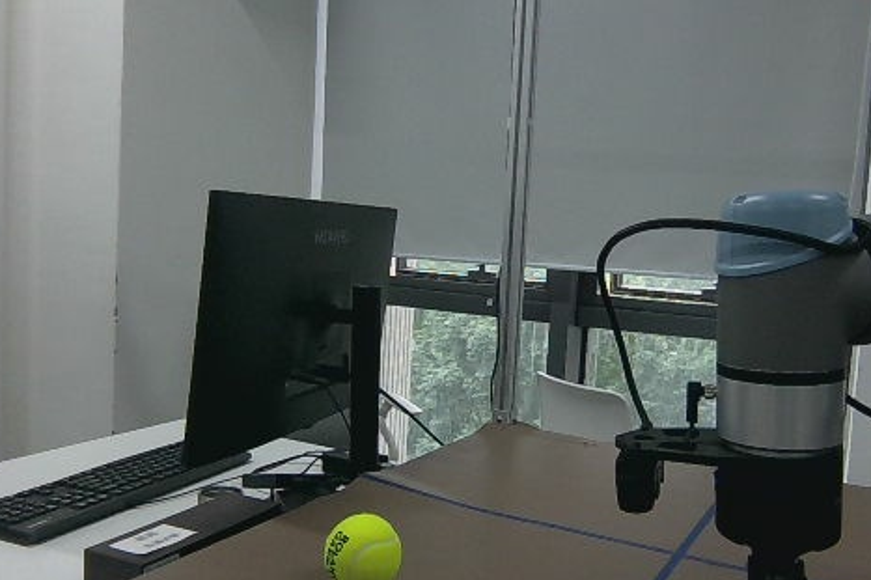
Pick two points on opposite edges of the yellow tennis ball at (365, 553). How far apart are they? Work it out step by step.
Physical size: about 6.6 cm
Opposite edges: (325, 553), (401, 553)
Apparent size = 401 - 325 = 76 px
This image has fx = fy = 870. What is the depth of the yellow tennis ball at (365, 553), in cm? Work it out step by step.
Distance from the camera = focal length * physical size / apparent size = 870 * 6.6 / 76 = 75.6 cm
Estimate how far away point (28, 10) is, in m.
2.32
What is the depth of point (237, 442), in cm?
105.3
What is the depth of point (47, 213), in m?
2.34
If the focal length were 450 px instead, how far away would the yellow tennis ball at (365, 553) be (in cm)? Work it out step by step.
Distance from the camera = focal length * physical size / apparent size = 450 * 6.6 / 76 = 39.1 cm
